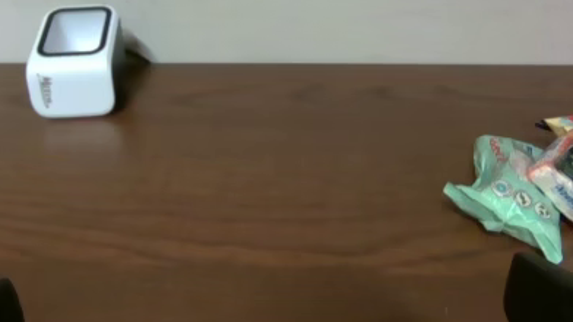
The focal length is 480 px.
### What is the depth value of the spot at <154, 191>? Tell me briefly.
39.3 centimeters.

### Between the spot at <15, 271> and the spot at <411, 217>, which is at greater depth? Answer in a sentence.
The spot at <411, 217> lies farther out.

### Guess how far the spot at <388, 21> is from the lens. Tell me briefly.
About 57.4 centimeters from the camera.

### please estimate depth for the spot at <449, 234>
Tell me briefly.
Roughly 36.0 centimeters.

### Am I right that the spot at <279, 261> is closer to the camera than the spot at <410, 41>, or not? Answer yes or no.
yes

